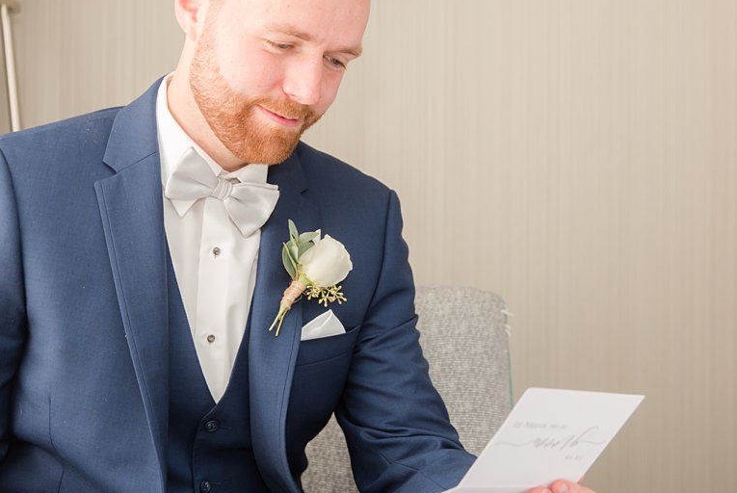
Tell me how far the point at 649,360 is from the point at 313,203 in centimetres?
147

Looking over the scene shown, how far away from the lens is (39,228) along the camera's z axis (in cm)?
141

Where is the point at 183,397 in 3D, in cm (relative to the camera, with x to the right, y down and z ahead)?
(-24, 20, 146)

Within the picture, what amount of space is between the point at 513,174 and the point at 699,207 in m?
0.47

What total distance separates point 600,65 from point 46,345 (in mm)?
1839

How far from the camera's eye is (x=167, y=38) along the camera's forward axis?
9.15ft

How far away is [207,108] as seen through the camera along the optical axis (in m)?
1.53

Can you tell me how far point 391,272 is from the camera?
5.61 ft

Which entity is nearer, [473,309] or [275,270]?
[275,270]

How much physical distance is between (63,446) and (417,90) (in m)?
1.65

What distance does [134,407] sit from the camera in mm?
1407

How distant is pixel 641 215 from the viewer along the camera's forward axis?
286cm

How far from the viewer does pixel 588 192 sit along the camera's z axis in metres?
2.86

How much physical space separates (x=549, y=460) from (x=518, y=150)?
172 cm

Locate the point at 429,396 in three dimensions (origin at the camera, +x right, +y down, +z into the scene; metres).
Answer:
(0.09, 0.22, 1.66)

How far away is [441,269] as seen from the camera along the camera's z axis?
9.32 ft

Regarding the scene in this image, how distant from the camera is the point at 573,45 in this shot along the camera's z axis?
2836 millimetres

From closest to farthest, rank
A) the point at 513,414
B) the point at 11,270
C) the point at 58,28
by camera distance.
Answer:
the point at 513,414 → the point at 11,270 → the point at 58,28

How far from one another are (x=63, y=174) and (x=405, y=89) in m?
1.48

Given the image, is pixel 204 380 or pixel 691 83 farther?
pixel 691 83

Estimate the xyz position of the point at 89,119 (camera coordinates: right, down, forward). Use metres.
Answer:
(-0.39, -0.18, 1.56)

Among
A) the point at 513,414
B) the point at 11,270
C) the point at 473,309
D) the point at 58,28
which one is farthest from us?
the point at 58,28

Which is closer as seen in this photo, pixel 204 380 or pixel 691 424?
pixel 204 380
